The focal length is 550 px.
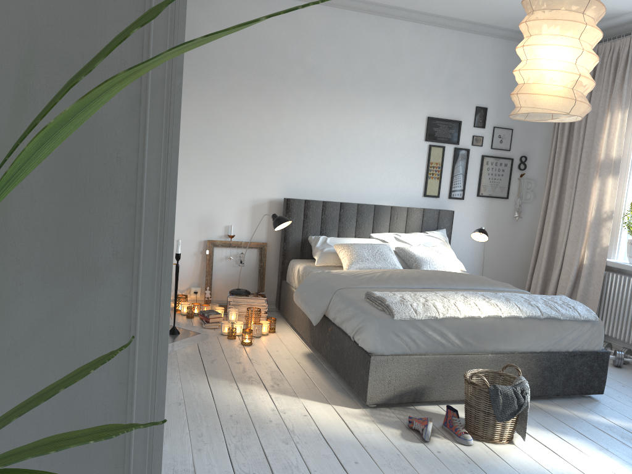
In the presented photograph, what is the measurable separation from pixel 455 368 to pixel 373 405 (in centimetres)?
52

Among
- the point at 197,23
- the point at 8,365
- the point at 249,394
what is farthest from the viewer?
the point at 197,23

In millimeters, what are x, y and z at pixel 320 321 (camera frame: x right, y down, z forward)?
(28, 517, 3813)

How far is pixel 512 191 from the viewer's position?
5.64 m

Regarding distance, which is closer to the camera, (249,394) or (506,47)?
(249,394)

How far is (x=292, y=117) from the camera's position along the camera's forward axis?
486 centimetres

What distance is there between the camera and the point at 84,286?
102 cm

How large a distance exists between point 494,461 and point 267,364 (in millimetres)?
1576

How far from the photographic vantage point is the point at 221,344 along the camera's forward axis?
3.94 m

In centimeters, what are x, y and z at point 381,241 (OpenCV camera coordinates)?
(58, -5, 487)

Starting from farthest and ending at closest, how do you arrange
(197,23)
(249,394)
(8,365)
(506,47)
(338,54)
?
(506,47), (338,54), (197,23), (249,394), (8,365)

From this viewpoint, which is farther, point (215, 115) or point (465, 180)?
point (465, 180)

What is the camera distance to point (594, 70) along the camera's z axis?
496cm

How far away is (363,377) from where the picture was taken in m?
3.03

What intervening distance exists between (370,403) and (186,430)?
3.28 feet

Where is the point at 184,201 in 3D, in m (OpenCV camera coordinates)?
(-1.13, -0.39, 4.70)

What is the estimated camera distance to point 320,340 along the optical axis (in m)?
3.80

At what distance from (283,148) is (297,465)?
10.2 feet

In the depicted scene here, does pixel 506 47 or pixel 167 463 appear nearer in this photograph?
pixel 167 463

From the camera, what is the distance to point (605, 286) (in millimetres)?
4813

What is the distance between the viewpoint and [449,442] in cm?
273

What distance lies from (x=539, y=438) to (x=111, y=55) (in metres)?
2.76

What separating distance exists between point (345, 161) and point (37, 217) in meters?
4.22
